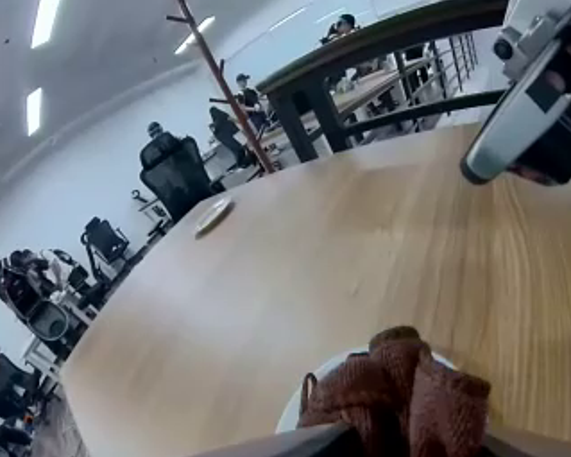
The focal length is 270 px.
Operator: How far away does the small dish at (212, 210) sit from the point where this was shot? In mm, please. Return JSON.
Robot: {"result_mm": 892}
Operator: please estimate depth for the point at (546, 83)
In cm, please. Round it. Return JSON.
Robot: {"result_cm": 10}
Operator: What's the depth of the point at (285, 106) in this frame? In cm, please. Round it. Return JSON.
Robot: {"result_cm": 86}
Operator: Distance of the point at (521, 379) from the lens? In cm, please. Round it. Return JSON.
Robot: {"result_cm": 10}
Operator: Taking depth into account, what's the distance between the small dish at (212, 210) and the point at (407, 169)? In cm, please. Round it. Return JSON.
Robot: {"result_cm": 63}
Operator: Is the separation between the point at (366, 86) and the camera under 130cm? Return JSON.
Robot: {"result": false}
